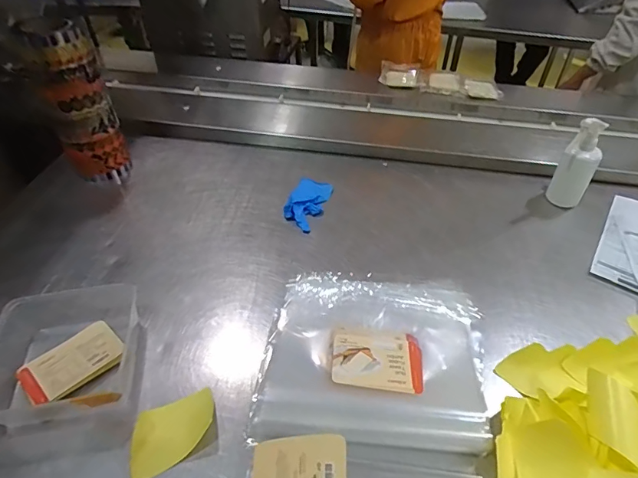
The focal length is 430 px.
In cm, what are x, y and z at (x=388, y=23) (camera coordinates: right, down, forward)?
(24.1, -74.5, 147.5)

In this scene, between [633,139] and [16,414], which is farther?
[633,139]

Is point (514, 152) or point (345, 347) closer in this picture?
point (345, 347)

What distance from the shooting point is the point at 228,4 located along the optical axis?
50.18 inches

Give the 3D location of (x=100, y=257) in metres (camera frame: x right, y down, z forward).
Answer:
(-0.400, 0.034, 0.808)

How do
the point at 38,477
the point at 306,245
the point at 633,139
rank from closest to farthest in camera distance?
1. the point at 38,477
2. the point at 306,245
3. the point at 633,139

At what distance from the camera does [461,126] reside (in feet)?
4.01

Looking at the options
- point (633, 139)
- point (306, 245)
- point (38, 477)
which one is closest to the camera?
point (38, 477)

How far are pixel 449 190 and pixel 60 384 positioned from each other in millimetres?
856

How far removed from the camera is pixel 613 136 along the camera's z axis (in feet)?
3.77

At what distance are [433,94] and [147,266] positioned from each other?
900mm

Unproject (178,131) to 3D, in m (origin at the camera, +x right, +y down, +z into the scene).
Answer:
(-0.387, -0.298, 1.203)

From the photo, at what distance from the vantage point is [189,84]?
4.326 ft

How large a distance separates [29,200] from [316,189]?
23.63 inches

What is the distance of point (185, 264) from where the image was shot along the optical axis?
2.714 ft

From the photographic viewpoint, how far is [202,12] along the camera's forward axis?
51.87 inches

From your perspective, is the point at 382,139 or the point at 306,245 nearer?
the point at 306,245

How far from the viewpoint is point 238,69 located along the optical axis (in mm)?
1413

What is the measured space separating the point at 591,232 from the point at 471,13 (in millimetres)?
1294

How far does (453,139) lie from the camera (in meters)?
1.23

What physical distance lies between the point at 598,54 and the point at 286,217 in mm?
1226

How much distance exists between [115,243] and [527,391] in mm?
780

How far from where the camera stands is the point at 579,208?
93.7 cm
